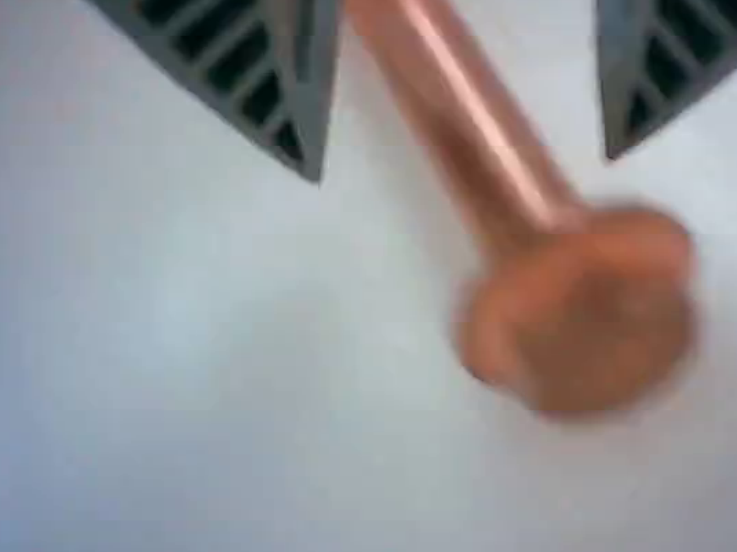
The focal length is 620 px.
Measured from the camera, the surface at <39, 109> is 13.2 cm away.
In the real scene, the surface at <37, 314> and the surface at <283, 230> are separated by 6.5 cm, point to point.
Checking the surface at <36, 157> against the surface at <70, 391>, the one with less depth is the surface at <36, 157>.
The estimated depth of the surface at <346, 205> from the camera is 13.7 cm.
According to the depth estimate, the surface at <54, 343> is 15.7 cm from the camera.
